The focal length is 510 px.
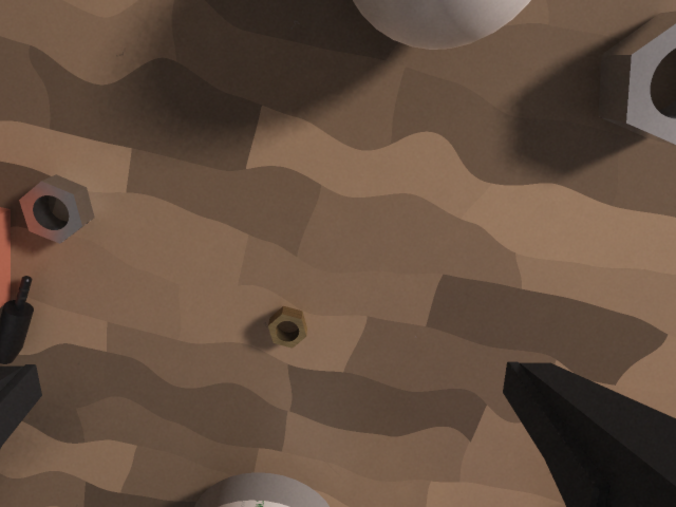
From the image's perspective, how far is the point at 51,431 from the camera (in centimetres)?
21.3

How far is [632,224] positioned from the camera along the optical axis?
0.18 m

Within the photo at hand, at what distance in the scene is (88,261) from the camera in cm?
18.5

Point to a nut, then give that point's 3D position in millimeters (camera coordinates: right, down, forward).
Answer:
[285,336], at (-20, 31, 194)

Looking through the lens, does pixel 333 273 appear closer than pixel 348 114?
No

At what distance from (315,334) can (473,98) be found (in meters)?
0.10

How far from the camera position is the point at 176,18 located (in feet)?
0.51

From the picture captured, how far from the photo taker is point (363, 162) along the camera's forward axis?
0.569 ft

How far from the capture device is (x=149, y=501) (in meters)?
0.23

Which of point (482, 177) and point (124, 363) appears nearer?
point (482, 177)

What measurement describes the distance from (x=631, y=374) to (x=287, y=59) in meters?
0.17

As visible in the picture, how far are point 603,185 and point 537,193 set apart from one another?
0.02 metres

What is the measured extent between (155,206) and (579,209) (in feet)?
0.48

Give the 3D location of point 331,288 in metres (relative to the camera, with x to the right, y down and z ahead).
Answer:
(-0.003, 0.013, 0.190)

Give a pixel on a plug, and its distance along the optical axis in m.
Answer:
(14, 324), 0.183 m

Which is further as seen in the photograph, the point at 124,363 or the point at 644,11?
the point at 124,363

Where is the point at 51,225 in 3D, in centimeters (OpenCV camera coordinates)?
(-10.0, -1.0, 17.3)

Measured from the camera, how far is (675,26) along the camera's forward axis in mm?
145

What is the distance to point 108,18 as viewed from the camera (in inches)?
6.13
